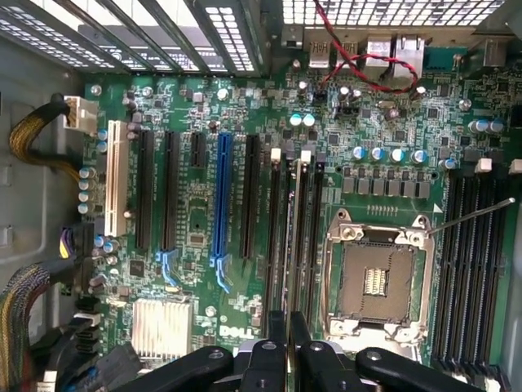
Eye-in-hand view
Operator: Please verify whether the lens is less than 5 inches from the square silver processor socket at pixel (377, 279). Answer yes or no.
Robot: No
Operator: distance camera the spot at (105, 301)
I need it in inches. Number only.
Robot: 10.2
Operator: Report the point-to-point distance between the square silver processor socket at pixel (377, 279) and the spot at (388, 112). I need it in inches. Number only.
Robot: 4.7
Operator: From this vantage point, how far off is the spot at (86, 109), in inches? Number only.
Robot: 9.3
